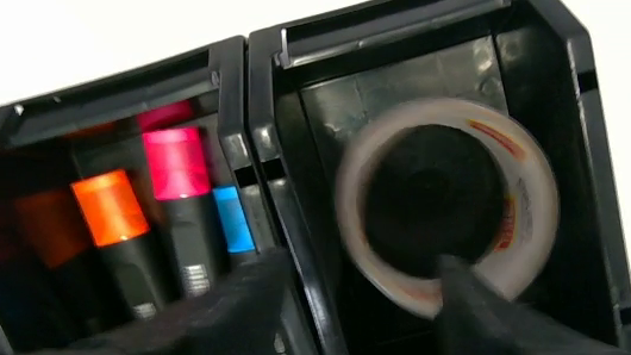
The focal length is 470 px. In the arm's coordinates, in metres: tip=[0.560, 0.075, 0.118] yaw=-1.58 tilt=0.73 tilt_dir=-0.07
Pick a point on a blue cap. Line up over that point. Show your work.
Blue cap: pixel (235, 228)
Spot straight below the gripper: (360, 246)
Error right in the picture ≈ -0.061 m
Error up in the picture ≈ -0.005 m (measured parallel to the ground, though from here the point appears above the landing spot)
Picture right, in the arm's axes = (cos(yaw), sin(yaw)) = (cos(-1.58), sin(-1.58)) = (-0.009, -1.000)
Picture up, in the arm's axes = (-sin(yaw), cos(yaw)) = (1.000, -0.009)
Move = error right · picture right + error up · picture up = -0.061 · (-0.009, -1.000) + (-0.005) · (1.000, -0.009) = (-0.004, 0.061) m
New position = tip + move = (0.560, 0.075) + (-0.004, 0.061) = (0.556, 0.136) m
Distance to move = √((-0.004)² + 0.061²) = 0.061 m
Lined up before moving (within 0.02 m)? 0.061 ≥ 0.02, so no
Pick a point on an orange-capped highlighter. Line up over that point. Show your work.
Orange-capped highlighter: pixel (119, 228)
Spot straight below the gripper: (360, 246)
Error right in the picture ≈ -0.116 m
Error up in the picture ≈ -0.004 m
Picture right, in the arm's axes = (cos(yaw), sin(yaw)) = (cos(-1.58), sin(-1.58)) = (-0.009, -1.000)
Picture up, in the arm's axes = (-sin(yaw), cos(yaw)) = (1.000, -0.009)
Move = error right · picture right + error up · picture up = -0.116 · (-0.009, -1.000) + (-0.004) · (1.000, -0.009) = (-0.003, 0.116) m
New position = tip + move = (0.560, 0.075) + (-0.003, 0.116) = (0.557, 0.191) m
Distance to move = √((-0.003)² + 0.116²) = 0.116 m
Lined up before moving (within 0.02 m)? 0.116 ≥ 0.02, so no
